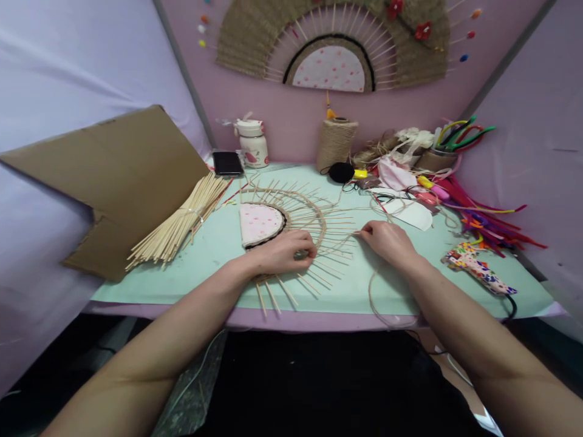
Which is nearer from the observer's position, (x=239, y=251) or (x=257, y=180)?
(x=239, y=251)

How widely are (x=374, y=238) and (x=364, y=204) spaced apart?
0.607ft

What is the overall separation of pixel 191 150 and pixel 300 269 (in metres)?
0.464

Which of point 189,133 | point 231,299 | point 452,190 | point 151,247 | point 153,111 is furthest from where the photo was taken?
point 189,133

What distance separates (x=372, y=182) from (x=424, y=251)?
282mm

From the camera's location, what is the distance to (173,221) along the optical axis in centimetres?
40.8

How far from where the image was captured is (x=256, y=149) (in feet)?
1.975

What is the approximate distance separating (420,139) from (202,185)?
61.9cm

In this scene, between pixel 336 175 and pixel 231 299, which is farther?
pixel 336 175

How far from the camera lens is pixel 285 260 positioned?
30.8 cm

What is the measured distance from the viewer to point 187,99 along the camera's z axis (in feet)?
1.738

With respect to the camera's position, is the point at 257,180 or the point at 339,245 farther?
the point at 257,180

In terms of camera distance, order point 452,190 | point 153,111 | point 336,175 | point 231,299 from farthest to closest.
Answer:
point 336,175, point 452,190, point 153,111, point 231,299

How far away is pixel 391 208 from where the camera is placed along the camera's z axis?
18.84 inches

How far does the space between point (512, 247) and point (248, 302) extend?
54.5 cm

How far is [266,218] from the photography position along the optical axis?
0.434 meters

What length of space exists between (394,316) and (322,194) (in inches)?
15.28

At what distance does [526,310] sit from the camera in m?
0.331

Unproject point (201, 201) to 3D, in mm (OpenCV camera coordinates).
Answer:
(-212, -55, 469)

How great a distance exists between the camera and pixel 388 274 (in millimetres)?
334

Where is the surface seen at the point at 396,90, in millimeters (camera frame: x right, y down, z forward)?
(281, -453, 493)

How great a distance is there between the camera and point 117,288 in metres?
0.342

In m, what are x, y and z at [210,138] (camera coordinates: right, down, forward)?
(-0.266, -0.351, 0.652)
